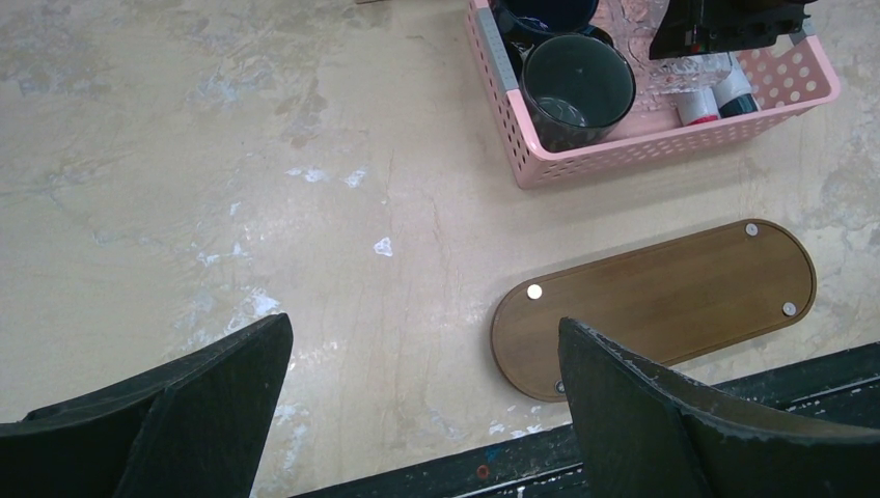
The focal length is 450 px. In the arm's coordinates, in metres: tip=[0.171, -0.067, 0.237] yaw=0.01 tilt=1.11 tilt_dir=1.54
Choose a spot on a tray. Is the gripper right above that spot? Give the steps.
Tray: at (663, 300)
Going straight down, the gripper lands at: (411, 355)
Offset right in the image ≈ 0.214 m
Offset up in the image ≈ 0.047 m
Image right, in the arm's axes = (cos(yaw), sin(yaw)) = (cos(0.01), sin(0.01)) = (1.000, 0.010)
Image up, in the arm's axes = (-sin(yaw), cos(yaw)) = (-0.010, 1.000)
Move = offset right · image right + offset up · image up = 0.214 · (1.000, 0.010) + 0.047 · (-0.010, 1.000) = (0.214, 0.049) m
Target = tip + move = (0.171, -0.067) + (0.214, 0.049) = (0.385, -0.018) m
Length of the move = √(0.214² + 0.049²) = 0.220 m
Lined up (within 0.02 m)? 0.220 ≥ 0.02, so no
